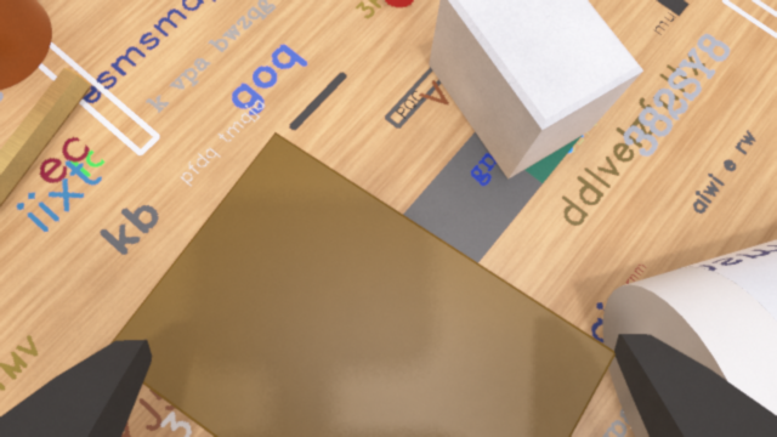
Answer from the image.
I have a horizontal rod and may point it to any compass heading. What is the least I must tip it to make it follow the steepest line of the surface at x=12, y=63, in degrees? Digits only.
89
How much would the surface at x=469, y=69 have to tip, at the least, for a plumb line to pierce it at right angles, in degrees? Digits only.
90
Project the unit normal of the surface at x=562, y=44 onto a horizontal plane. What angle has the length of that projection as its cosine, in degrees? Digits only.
90
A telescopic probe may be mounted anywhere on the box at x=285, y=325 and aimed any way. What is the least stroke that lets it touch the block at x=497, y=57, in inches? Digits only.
1.3
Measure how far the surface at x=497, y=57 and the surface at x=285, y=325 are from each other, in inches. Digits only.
3.2
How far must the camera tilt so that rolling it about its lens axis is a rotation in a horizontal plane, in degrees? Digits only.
15
